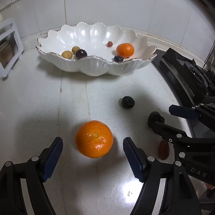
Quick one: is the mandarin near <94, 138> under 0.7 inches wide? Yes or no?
No

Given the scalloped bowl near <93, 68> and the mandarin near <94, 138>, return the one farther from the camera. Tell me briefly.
Probably the scalloped bowl.

